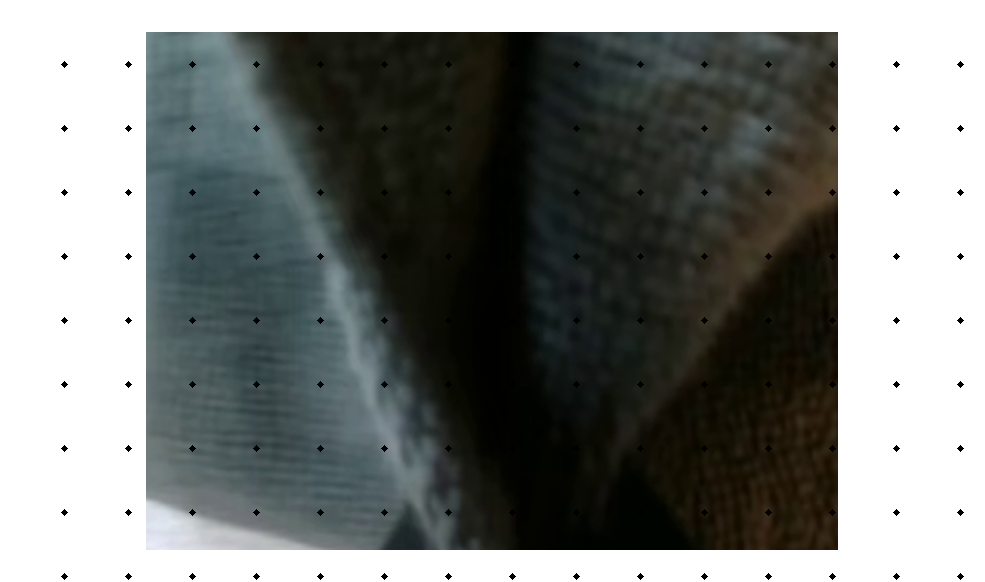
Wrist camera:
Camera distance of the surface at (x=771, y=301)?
13.2 cm
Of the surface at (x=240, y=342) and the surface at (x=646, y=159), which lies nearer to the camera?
the surface at (x=646, y=159)
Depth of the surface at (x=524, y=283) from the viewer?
11.2 cm
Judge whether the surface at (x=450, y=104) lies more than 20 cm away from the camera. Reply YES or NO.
NO
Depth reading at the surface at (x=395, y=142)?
11.5 cm
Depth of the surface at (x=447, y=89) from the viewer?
11.5 cm
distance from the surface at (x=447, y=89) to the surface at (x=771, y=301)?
4.7 cm
